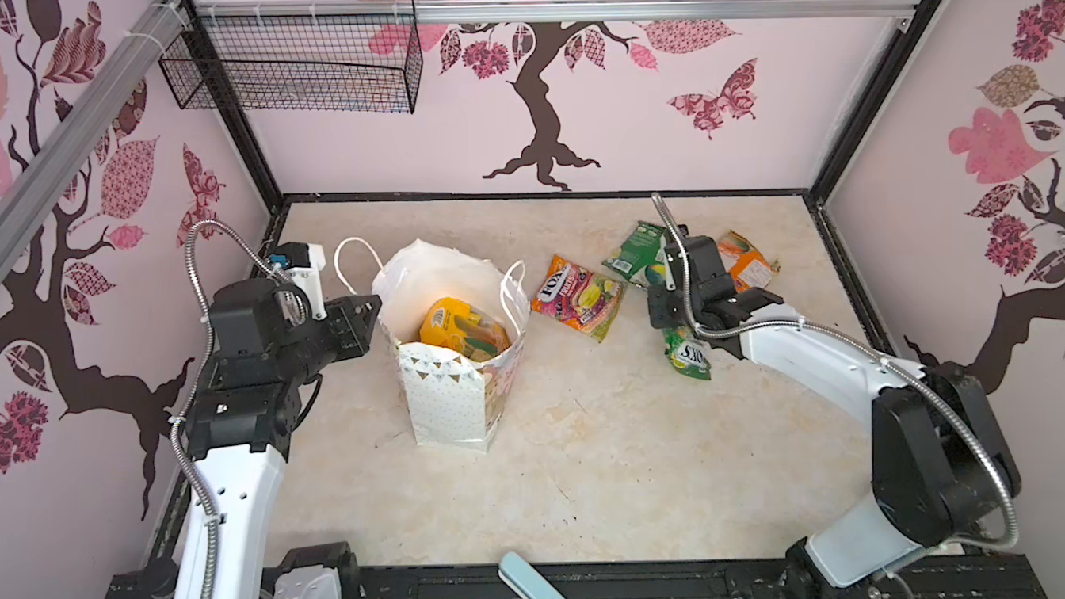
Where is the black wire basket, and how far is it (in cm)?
(362, 43), 95.6 cm
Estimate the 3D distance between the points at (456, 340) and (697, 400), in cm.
40.9
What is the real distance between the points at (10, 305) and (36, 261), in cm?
5.7
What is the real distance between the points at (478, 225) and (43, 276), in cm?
70.3
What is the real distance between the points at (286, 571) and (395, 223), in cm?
68.3
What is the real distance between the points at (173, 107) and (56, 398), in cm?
43.6
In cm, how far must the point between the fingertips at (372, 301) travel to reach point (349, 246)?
8.9
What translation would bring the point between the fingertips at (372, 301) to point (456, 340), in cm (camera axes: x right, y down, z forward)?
9.6, 6.9, 12.0
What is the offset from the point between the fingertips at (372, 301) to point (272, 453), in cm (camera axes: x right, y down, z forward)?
-1.8, 10.8, -25.2
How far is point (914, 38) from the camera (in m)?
0.969
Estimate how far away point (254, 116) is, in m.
1.115
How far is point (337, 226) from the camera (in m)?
1.187
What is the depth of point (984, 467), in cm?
41.4
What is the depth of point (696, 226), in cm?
119.9
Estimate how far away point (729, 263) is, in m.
1.081
